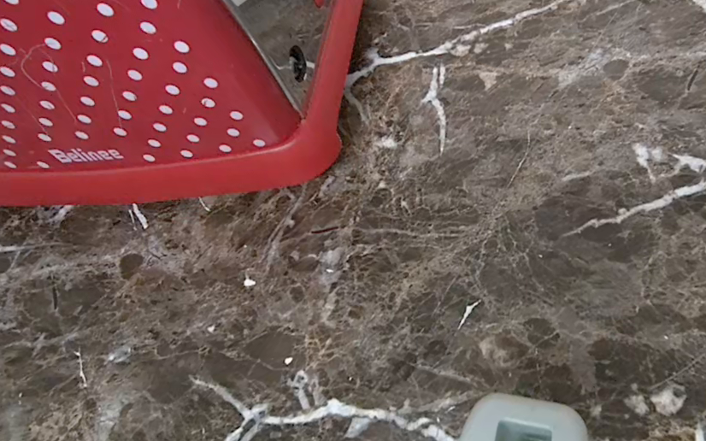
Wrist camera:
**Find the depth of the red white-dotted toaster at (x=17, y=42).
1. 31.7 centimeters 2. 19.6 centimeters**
1

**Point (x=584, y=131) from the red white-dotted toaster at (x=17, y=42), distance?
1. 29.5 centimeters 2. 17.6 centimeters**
1

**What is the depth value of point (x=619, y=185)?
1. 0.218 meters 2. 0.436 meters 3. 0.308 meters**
3

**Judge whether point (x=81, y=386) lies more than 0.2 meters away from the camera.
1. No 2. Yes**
2

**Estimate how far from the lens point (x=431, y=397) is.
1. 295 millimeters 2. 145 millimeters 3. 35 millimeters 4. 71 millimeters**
1

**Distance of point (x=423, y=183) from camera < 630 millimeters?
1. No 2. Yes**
2

